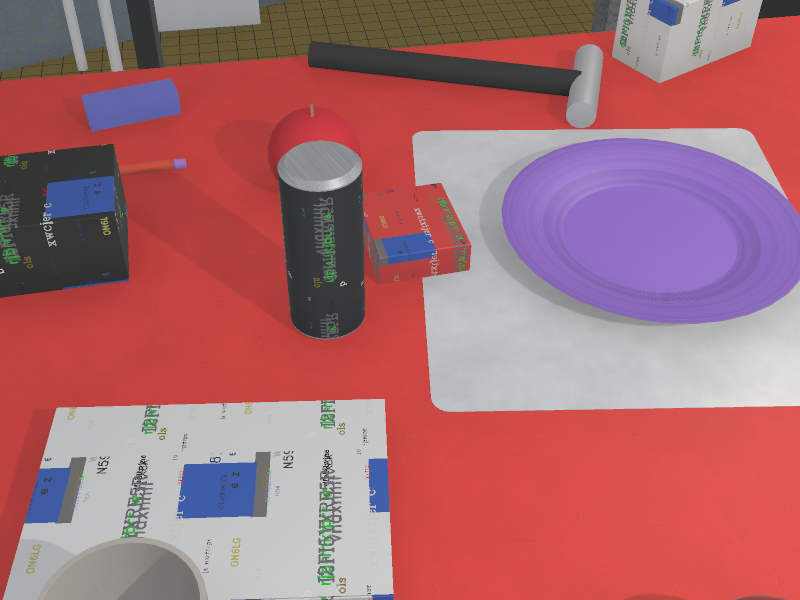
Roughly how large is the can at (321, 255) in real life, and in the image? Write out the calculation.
Physical size: about 13.7 cm
Opposite edges: (319, 141), (323, 338)
Size in the image = sqrt((323 - 319)^2 + (338 - 141)^2) = 197 px
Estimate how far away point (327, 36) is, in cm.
300.1
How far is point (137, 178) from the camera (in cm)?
83.9
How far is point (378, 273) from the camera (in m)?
0.74
